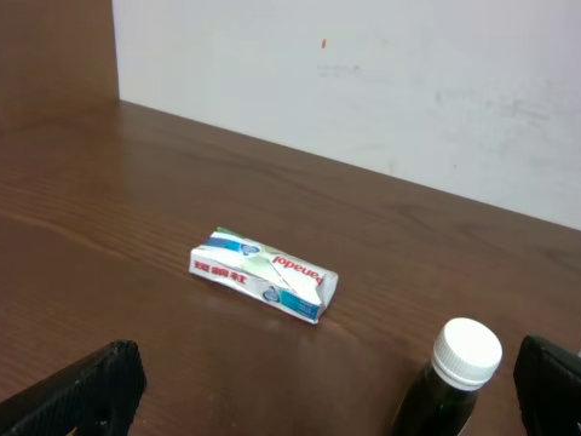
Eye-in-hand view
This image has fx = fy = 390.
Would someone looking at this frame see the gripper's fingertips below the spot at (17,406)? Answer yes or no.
No.
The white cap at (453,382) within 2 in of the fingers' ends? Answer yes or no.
no
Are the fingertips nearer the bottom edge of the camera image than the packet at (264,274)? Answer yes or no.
Yes.
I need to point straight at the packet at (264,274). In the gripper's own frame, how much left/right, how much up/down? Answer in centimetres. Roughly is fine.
The gripper should go 5 cm to the left and 11 cm down.
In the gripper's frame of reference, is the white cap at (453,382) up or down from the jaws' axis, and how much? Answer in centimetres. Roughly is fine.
It's 8 cm down.
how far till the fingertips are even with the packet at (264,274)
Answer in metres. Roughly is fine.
0.20 m forward.
